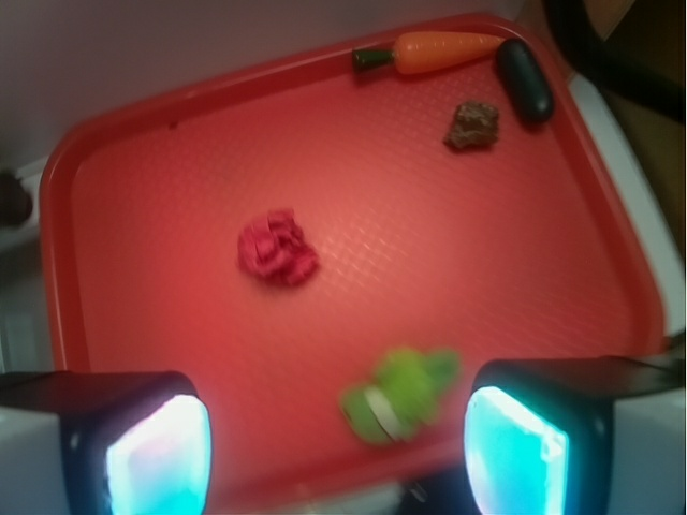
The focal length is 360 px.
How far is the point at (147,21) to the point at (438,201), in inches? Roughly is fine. 9 in
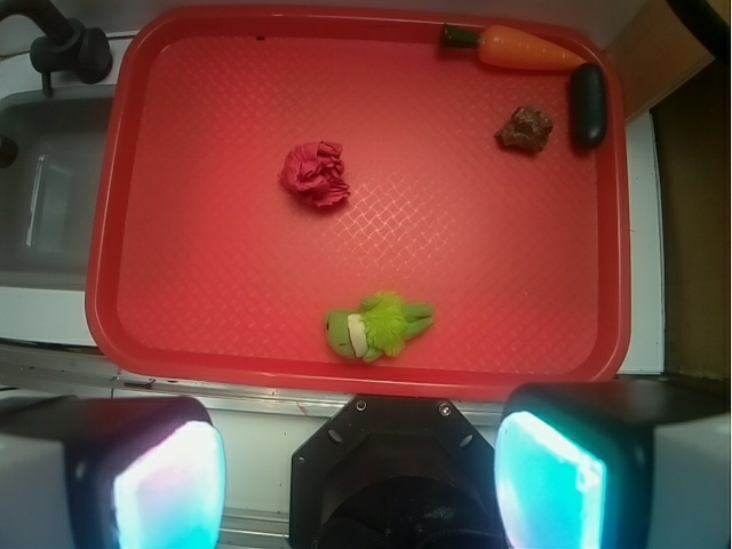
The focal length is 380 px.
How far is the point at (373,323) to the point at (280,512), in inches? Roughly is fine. 7 in
